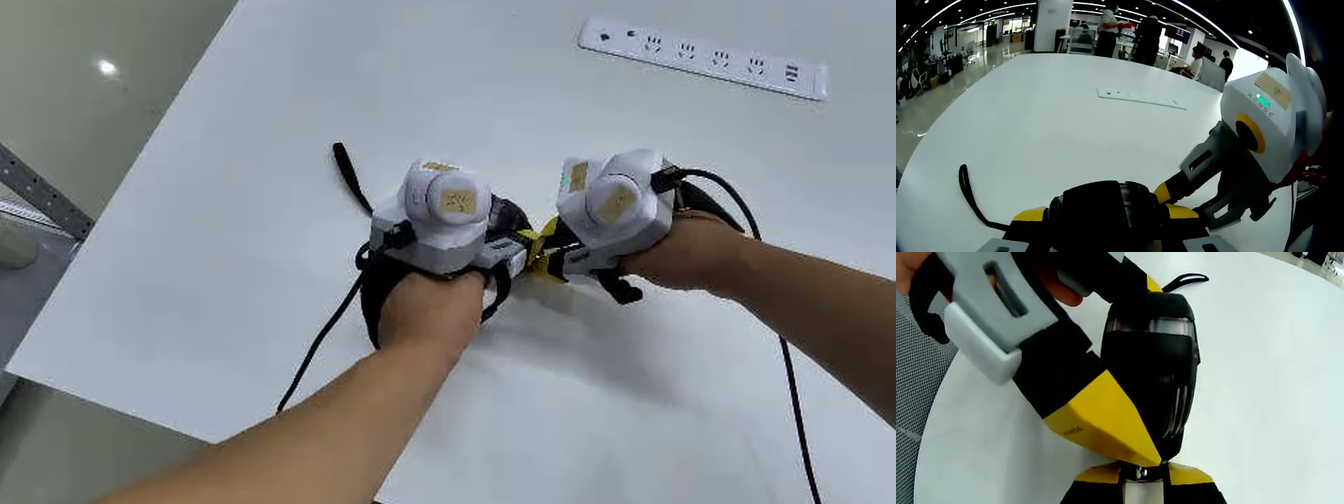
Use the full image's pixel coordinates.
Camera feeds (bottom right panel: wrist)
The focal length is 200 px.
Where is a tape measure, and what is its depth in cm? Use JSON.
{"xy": [1152, 365], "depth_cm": 8.3}
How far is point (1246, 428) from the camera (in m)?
0.140
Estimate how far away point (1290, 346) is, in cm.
19.2
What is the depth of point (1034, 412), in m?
0.148
